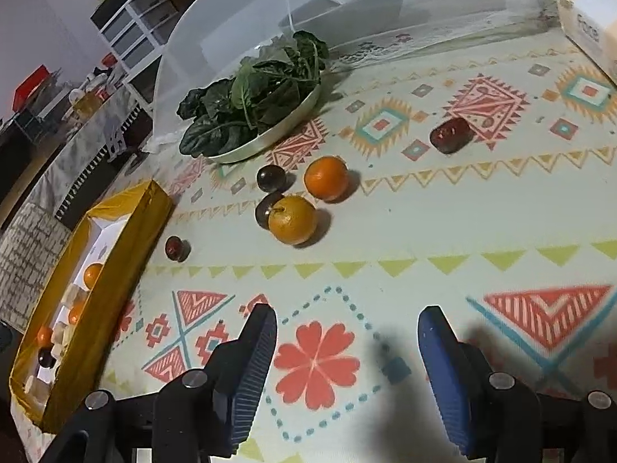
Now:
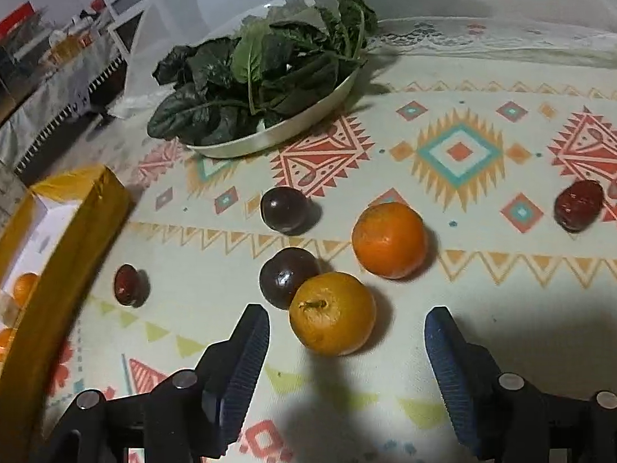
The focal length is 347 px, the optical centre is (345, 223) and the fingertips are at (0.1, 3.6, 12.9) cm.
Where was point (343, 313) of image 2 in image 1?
[294, 213]
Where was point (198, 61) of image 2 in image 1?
[208, 98]
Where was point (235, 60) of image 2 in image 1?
[233, 94]
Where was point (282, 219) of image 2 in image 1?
[269, 183]
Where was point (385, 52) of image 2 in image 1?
[343, 69]
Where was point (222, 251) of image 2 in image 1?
[237, 214]
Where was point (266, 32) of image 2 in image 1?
[250, 71]
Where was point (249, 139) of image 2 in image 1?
[249, 144]
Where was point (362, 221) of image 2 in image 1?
[307, 170]
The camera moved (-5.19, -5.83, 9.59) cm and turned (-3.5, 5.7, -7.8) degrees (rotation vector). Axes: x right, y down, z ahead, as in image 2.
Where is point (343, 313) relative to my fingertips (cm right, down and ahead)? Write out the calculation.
Same point in image 1: (294, 213)
Lens distortion: small
Without the rotation = (294, 213) rotated by (3.5, -5.7, 7.8) degrees = (261, 182)
Disparity in y = 182 − 313 = -131 px
Pixels from centre = 182 − 223 = -41 px
Depth = (focal length × move down − pixels from centre × move ahead) ÷ disparity = (347 × (-5.83) − (-41) × 9.59) ÷ (-131) = (-2023.01 − (-393.19)) ÷ (-131) = -1629.82 ÷ (-131) = 12.4 cm
Right of the camera = (x − centre x) × depth ÷ focal length = (343 − 345) × 12.4 ÷ 347 = -0.1 cm
Down from the camera = (y − centre y) × depth ÷ focal length = (313 − 223) × 12.4 ÷ 347 = 3.2 cm
Offset = (right, down, depth) − fingertips = (-0.1, 3.2, 12.4) − (0.1, 3.6, 12.9) = (-0.2, -0.4, -0.5) cm
Is that point where the fingertips would close? yes
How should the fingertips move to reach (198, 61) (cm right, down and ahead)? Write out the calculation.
Same point in image 1: (208, 98)
Lens distortion: too large to triangulate
Estimated depth ≈ 23.8 cm
Right of the camera ≈ -11.8 cm
Down from the camera ≈ -13.0 cm
Offset = (right, down, depth) − fingertips = (-11.8, -13.0, 23.8) − (0.1, 3.6, 12.9) = (-11.9, -16.6, 10.9) cm
Is that point where the fingertips would close? no
